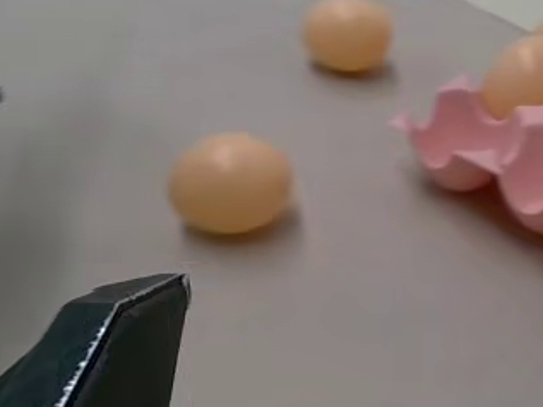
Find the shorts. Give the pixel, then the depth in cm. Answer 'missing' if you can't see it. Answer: missing
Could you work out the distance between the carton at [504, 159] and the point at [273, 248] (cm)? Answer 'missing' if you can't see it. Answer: Around 10.5 centimeters, point to point.
